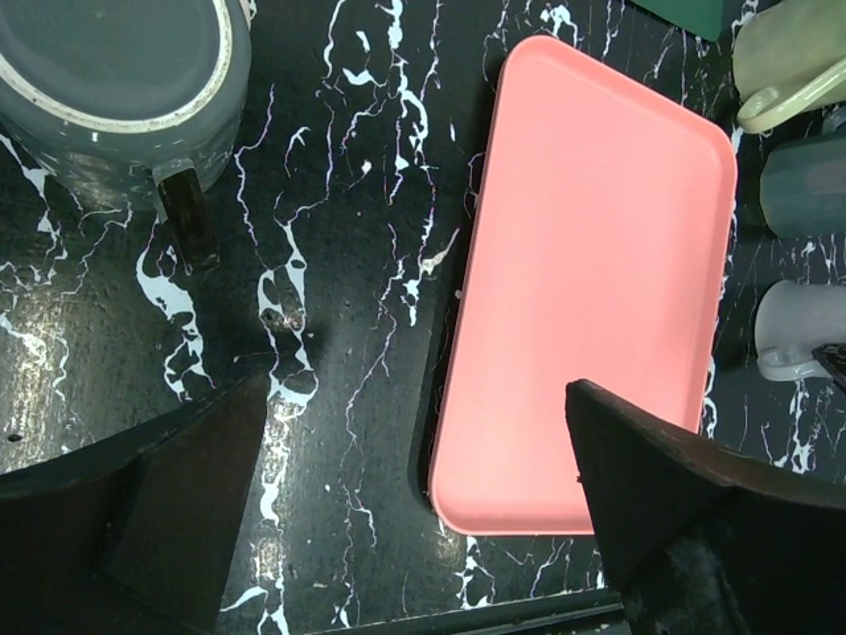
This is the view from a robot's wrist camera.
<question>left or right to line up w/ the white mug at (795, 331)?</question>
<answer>Right.</answer>
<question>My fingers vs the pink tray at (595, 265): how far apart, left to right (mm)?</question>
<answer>Right by 117 mm.</answer>
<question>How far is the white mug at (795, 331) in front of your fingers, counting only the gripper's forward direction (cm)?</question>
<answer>About 17.9 cm.</answer>
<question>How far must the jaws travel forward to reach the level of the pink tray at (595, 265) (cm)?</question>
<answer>About 17.7 cm.</answer>
